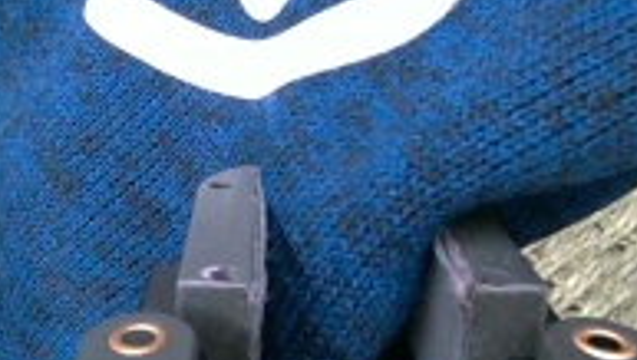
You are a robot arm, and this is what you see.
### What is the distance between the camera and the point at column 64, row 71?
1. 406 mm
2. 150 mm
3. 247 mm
2

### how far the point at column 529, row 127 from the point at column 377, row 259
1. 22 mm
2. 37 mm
1

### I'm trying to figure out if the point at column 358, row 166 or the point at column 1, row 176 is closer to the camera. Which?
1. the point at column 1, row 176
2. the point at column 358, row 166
2

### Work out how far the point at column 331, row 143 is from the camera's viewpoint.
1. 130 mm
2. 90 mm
2

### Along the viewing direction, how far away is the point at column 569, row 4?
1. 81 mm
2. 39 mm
1

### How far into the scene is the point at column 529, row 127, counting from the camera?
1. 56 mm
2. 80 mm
2

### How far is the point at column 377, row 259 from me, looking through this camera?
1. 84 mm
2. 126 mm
1

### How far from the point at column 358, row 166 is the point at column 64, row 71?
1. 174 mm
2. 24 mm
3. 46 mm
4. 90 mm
4

